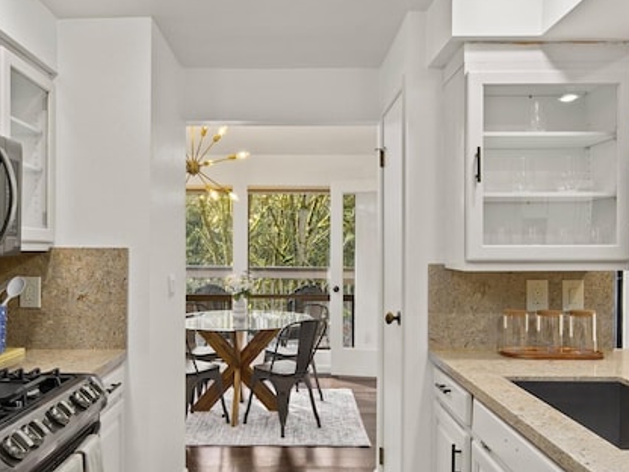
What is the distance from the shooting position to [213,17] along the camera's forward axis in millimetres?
2768

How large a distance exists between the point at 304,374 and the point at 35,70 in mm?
2774

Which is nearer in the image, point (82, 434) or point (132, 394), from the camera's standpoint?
point (82, 434)

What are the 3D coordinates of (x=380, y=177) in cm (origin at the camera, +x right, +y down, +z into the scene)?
(36, -32, 355)

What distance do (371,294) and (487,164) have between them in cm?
421

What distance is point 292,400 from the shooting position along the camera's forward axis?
18.0 feet

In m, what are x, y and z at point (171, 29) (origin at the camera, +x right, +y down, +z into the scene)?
(-0.65, -0.93, 2.91)

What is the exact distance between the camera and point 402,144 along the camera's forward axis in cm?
282

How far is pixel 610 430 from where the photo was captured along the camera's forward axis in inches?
83.9

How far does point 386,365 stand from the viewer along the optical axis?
3.35m

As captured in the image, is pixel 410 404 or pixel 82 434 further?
pixel 410 404

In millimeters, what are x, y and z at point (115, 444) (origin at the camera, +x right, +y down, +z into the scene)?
(-791, 827, 2478)

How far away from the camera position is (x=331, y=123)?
3.54 metres

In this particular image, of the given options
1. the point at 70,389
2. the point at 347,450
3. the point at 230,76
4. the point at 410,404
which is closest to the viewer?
the point at 70,389

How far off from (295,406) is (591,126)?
137 inches

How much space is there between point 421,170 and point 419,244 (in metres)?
0.31

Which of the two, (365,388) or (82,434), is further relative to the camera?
(365,388)

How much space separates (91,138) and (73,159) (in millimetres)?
123

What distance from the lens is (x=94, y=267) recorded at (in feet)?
8.96

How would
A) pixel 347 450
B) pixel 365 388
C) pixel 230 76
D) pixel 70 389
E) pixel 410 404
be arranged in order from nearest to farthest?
pixel 70 389
pixel 410 404
pixel 230 76
pixel 347 450
pixel 365 388

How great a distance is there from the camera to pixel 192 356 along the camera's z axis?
492cm

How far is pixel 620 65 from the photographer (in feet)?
8.14

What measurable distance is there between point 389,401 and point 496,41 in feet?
5.76
